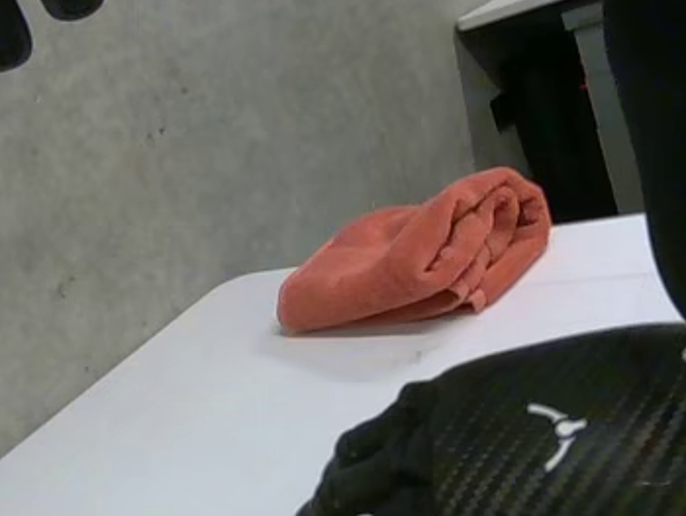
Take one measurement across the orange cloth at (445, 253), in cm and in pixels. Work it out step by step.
Real size ≈ 26.7 cm
Endpoints: (279, 317), (550, 214)
Apparent size = √((550 - 279)² + (317 - 214)²) = 290 px
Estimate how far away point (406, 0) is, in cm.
156.3
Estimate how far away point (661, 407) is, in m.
0.20
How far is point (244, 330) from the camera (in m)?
0.80
